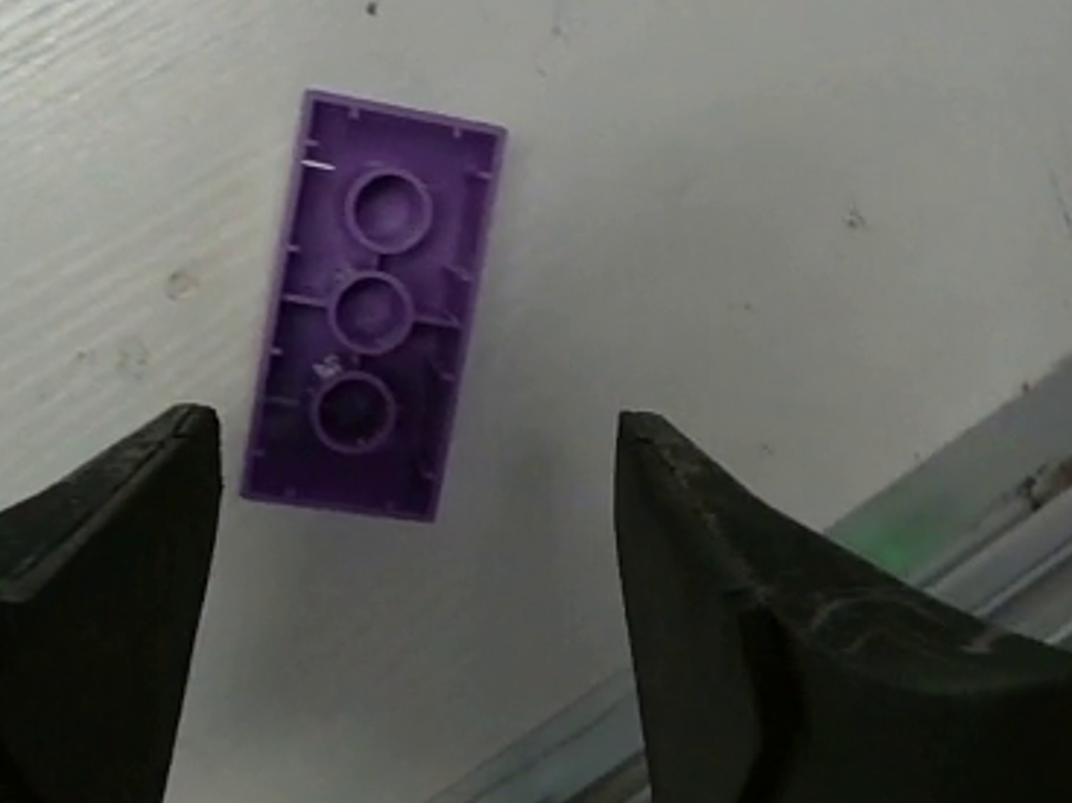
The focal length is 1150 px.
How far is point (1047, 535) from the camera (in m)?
0.235
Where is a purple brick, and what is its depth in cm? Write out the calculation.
Location: (395, 182)
Edge pixels: (339, 510), (405, 112)
Size in the image = sqrt((405 - 339)**2 + (510 - 112)**2) = 403 px
Real size ~ 6.4 cm
Depth = focal length * real size / size in the image = 1150 * 6.4 / 403 = 18.3 cm
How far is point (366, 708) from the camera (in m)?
0.209
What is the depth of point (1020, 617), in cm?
23.4
